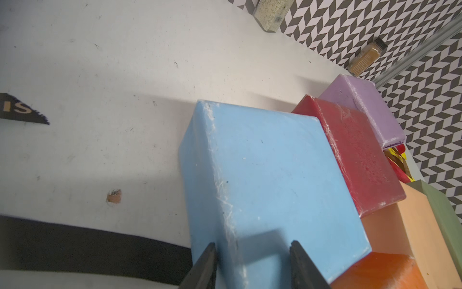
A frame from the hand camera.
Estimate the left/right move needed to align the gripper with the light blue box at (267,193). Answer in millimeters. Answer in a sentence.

My estimate is 19 mm right.

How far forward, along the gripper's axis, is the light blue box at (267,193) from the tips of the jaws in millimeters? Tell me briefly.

Around 25 mm to go.

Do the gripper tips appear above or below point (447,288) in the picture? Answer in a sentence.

In the picture, the gripper tips are above point (447,288).

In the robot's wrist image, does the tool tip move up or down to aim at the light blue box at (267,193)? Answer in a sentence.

Head up to aim at the light blue box at (267,193).

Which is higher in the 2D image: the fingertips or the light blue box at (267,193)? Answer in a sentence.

In the 2D image, the light blue box at (267,193) appears higher than the fingertips.

